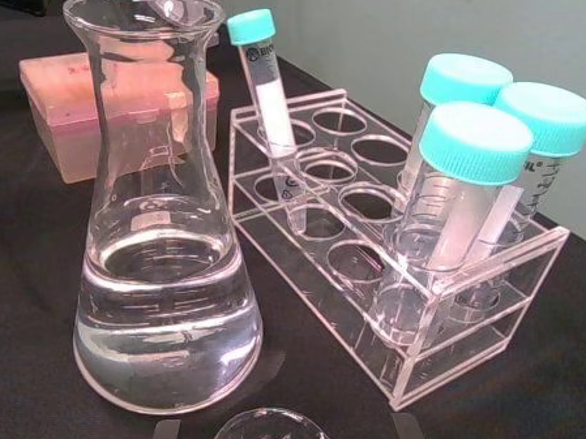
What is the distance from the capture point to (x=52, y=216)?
11.89 inches

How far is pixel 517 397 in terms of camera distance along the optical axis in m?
0.234

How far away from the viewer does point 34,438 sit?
0.626ft

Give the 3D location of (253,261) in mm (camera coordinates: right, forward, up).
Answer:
(-22, 291, -24)

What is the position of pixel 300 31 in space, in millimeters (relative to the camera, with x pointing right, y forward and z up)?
(15, 1087, 385)

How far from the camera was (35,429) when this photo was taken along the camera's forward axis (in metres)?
0.194

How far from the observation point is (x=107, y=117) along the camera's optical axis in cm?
15.5

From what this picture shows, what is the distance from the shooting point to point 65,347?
22.8cm

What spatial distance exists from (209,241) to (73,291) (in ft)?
0.362

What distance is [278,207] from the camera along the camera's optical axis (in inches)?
12.11

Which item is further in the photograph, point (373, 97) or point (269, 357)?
point (373, 97)

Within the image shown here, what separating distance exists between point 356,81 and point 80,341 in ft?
2.881

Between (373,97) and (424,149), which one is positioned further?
(373,97)

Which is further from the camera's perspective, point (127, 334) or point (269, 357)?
point (269, 357)

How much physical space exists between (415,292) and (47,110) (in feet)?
0.785

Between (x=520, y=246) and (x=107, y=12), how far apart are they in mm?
168

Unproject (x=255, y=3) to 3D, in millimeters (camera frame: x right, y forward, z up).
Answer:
(-87, 1189, 487)

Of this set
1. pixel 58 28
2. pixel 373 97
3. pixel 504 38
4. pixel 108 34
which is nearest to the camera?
pixel 108 34

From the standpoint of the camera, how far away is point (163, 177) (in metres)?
0.168

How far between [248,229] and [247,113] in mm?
70

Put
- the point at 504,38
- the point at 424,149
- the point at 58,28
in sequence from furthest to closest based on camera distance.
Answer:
the point at 504,38 → the point at 58,28 → the point at 424,149

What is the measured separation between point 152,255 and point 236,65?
38.1cm

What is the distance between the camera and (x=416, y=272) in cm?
19.7
